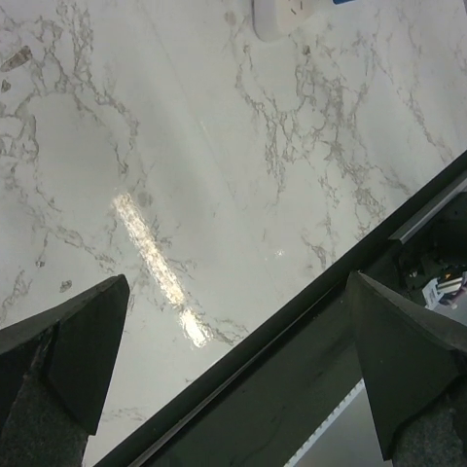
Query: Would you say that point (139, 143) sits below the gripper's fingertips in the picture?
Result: No.
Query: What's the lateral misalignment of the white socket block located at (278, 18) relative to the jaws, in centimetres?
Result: Close to 3.8 centimetres to the right.
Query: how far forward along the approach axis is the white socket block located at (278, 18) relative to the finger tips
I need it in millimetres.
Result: 296 millimetres forward.
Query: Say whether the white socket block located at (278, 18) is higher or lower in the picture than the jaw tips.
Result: The white socket block located at (278, 18) is higher in the picture.
